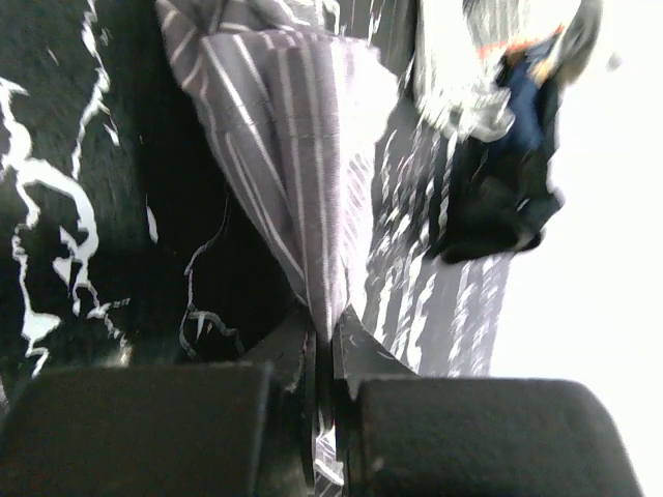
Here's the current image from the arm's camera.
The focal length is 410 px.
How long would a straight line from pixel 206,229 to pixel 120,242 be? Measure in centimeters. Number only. 3.0
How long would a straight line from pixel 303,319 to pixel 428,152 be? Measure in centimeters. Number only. 21.0
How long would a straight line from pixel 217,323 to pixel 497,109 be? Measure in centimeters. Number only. 24.7
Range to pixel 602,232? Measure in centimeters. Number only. 62.8
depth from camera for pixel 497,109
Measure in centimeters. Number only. 28.7
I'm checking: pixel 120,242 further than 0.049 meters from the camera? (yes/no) yes
